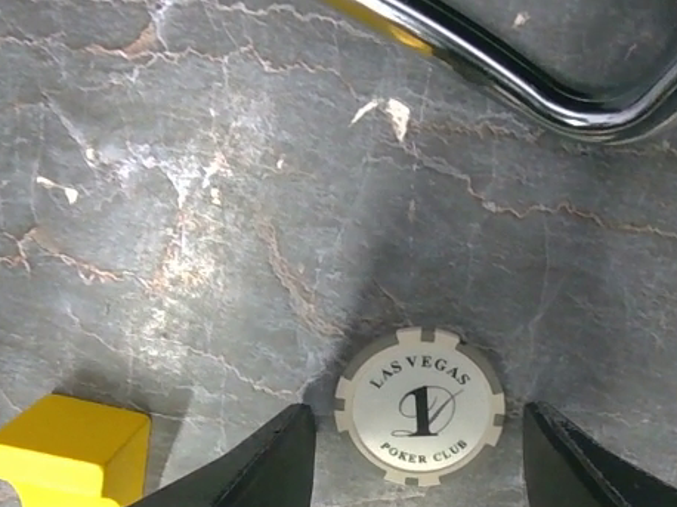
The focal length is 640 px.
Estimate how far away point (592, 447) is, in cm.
11.1
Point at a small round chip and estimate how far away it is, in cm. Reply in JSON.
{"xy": [420, 398], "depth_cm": 14.9}
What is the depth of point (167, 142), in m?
0.133
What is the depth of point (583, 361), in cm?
14.8
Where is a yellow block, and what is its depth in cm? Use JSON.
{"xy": [68, 451], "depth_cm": 13.2}
